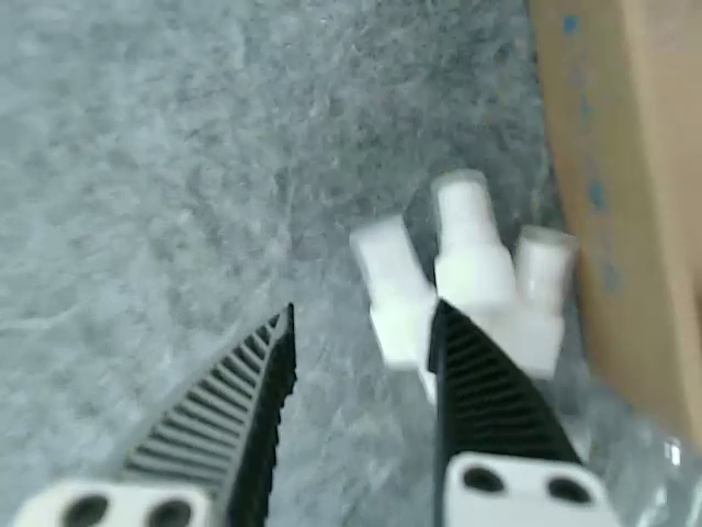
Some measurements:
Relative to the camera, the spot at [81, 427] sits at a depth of 6.6 in.
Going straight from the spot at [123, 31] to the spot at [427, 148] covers 4.0 in.
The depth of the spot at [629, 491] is 6.6 in.
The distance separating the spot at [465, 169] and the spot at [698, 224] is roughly 3.1 in.
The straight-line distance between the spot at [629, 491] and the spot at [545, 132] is 4.8 in.
